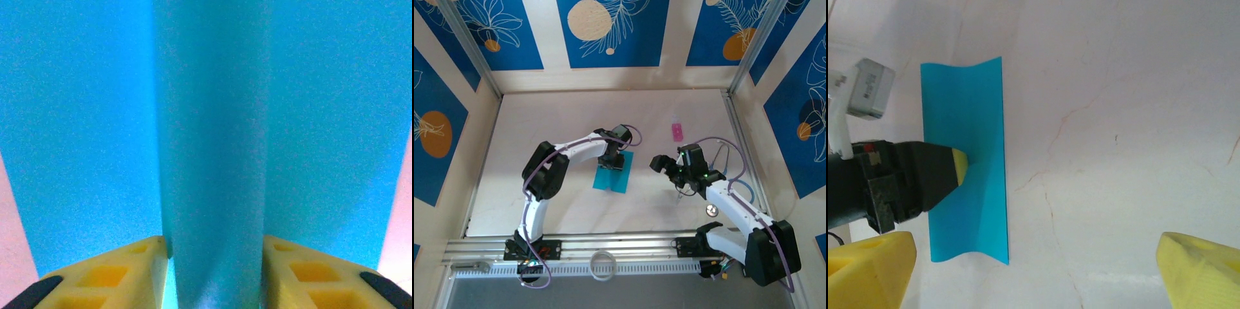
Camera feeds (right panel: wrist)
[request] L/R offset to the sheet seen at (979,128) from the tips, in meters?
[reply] Lining my fingers up with the sheet seen at (979,128) takes a sideways move of 0.057 meters to the left.
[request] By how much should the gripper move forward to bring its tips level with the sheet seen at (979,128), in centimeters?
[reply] Measured along the approach axis, the fingertips are short of the sheet seen at (979,128) by 17.2 centimeters.
